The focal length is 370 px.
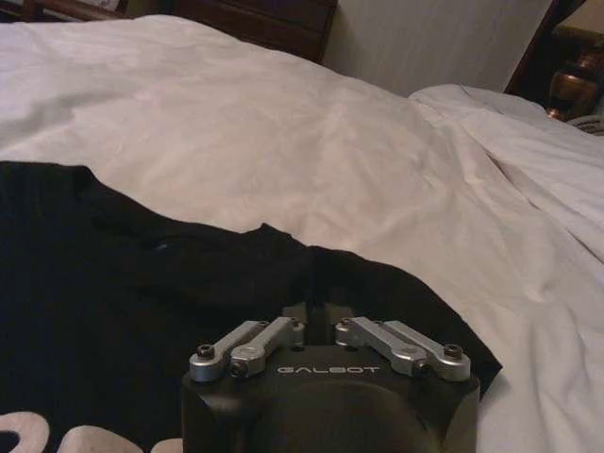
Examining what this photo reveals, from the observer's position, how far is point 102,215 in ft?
0.927

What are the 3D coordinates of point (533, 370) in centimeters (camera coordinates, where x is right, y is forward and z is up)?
(16.8, 26.0, -10.0)

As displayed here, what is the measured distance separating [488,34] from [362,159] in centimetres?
315.9

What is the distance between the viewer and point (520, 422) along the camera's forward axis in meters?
0.225

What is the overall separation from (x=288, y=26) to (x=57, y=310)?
2.839m

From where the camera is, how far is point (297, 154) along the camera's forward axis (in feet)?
1.690

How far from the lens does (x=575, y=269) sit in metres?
0.435

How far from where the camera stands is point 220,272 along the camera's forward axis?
0.254 meters

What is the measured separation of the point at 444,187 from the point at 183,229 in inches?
16.30

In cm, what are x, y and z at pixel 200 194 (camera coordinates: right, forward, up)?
(-9.8, 37.4, 3.5)

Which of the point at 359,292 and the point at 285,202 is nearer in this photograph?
the point at 359,292

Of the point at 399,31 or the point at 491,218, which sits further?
the point at 399,31

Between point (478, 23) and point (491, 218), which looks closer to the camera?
point (491, 218)

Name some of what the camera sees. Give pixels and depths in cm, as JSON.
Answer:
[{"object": "black cloth", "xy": [113, 283], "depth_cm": 23.3}]

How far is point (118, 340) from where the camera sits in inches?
8.10

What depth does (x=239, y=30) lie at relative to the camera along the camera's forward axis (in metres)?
2.662

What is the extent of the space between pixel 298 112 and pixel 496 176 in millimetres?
411

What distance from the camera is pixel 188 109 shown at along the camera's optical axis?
536mm
